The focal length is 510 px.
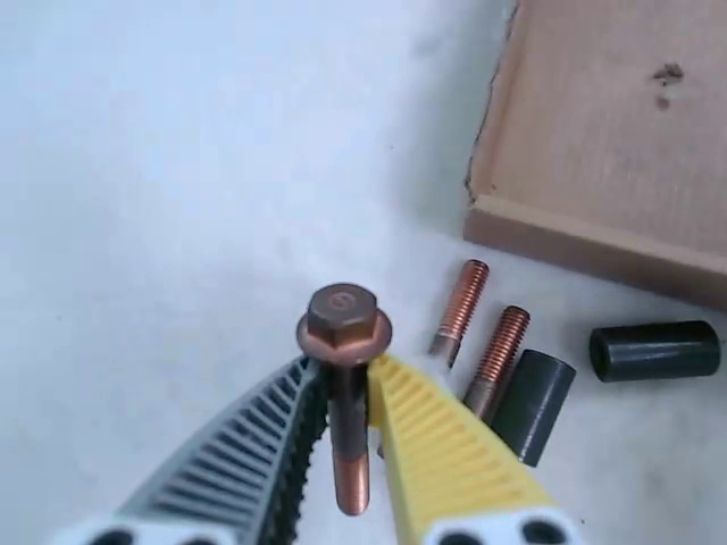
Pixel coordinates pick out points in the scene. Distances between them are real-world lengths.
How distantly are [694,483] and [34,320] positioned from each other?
242 millimetres

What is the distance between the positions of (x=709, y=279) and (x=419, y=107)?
115 millimetres

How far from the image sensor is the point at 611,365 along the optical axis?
0.161 meters

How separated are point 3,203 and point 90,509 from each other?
0.126 meters

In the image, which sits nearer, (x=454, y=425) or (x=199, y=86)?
(x=454, y=425)

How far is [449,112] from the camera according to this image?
199 mm

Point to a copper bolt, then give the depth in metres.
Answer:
[347,396], 0.117 metres

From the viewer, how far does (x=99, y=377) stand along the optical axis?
0.628 feet

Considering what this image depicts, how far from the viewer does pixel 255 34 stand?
213 millimetres

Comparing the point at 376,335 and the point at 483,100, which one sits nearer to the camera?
the point at 376,335

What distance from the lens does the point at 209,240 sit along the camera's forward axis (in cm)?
19.8

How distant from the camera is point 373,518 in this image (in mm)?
173

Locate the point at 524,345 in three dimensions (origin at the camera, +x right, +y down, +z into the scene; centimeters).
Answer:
(5.6, 2.5, 17.9)

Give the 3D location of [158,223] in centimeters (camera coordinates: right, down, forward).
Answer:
(-8.1, -2.0, 20.2)

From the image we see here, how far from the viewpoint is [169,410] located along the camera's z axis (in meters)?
0.187

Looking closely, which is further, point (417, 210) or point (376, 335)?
point (417, 210)

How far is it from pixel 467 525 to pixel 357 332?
45mm

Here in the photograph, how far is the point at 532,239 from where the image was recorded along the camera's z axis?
6.32 inches
